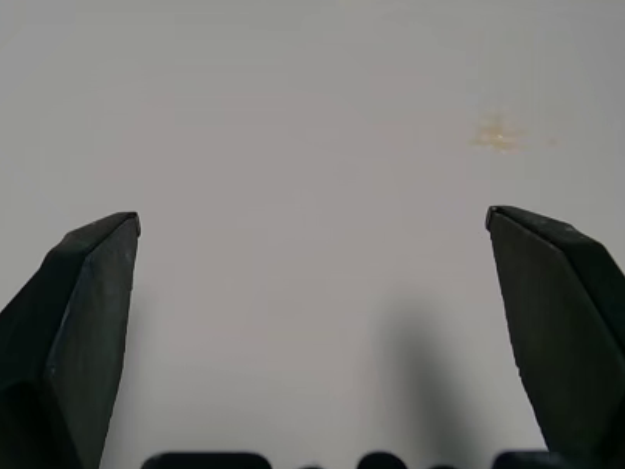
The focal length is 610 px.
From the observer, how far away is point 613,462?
8.8cm

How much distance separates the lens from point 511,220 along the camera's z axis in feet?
0.403

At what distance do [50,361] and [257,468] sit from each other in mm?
31

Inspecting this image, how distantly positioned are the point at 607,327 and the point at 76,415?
0.075 m

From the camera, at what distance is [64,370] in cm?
8.1

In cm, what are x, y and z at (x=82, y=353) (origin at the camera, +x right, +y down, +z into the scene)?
(-3.4, 1.8, 8.8)

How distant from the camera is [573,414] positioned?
95 millimetres

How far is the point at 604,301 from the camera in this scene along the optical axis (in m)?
0.092

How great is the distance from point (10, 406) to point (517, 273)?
3.50 inches

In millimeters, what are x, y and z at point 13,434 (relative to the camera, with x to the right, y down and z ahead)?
(-38, 25, 75)

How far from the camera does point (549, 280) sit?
106 millimetres

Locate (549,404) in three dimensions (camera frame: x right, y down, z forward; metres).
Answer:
(0.038, 0.027, 0.103)

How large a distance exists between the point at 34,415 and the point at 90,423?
0.044 feet

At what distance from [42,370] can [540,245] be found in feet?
0.272

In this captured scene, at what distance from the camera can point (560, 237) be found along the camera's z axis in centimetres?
10.8

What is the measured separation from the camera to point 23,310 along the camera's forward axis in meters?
0.084

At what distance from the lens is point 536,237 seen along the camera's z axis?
0.112 m
